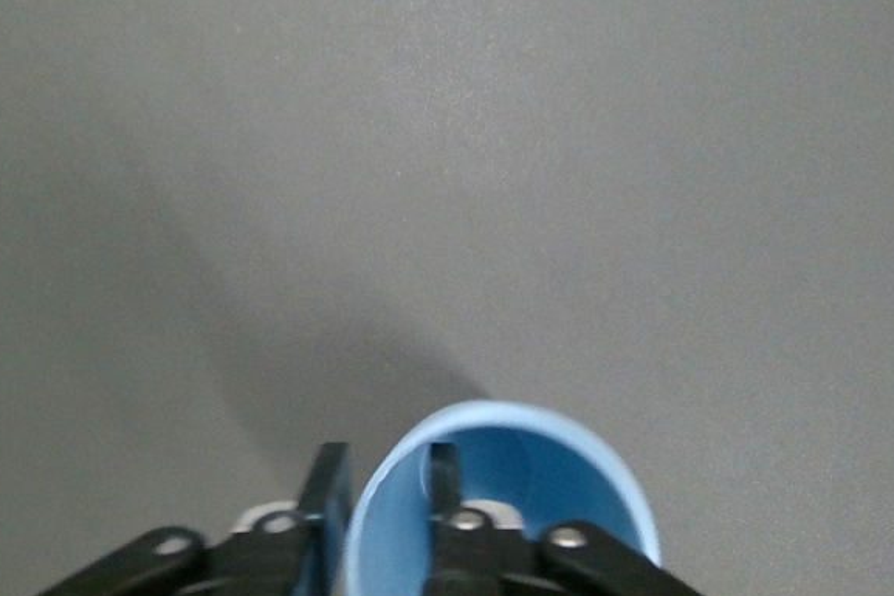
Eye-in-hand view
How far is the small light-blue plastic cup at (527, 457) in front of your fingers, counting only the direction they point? 5.6 cm
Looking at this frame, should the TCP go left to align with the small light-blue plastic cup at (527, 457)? No
